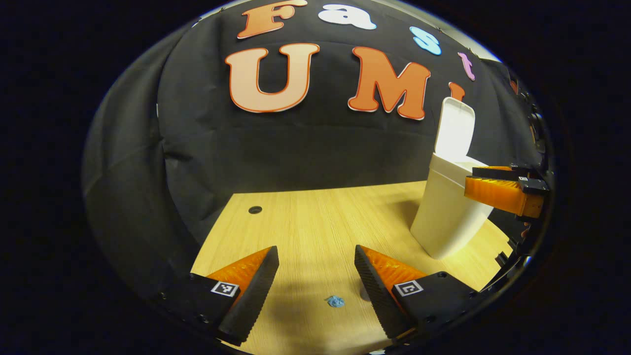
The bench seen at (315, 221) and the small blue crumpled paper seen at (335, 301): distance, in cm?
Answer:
30.4 centimetres
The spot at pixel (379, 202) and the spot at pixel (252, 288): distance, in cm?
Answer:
59.8 centimetres
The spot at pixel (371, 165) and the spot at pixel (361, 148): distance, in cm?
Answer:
11.0 centimetres
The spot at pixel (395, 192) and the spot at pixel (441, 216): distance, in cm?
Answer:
34.2 centimetres
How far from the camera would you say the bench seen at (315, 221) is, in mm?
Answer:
509 millimetres
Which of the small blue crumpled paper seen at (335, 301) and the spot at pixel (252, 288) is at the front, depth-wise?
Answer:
The spot at pixel (252, 288)
